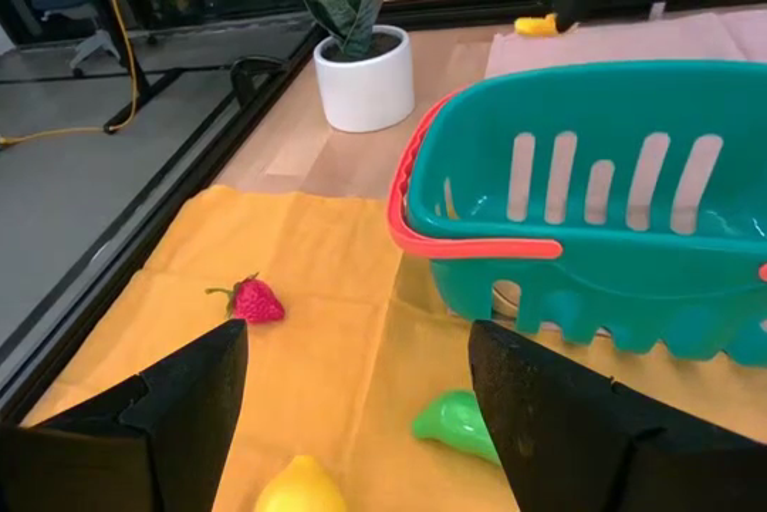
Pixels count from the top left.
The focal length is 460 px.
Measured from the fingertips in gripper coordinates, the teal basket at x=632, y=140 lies 0.190 m to the right, 0.028 m up and 0.205 m forward.
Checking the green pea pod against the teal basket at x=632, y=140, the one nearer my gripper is the green pea pod.
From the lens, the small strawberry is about 0.305 m away.
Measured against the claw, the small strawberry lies left.
